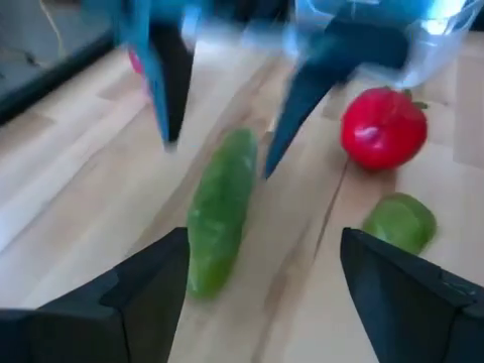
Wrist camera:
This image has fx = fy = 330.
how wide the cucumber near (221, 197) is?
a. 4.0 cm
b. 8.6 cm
a
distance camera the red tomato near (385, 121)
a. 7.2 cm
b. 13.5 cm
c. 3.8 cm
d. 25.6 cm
d
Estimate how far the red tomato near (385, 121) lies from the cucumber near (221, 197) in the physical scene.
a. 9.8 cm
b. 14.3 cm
b
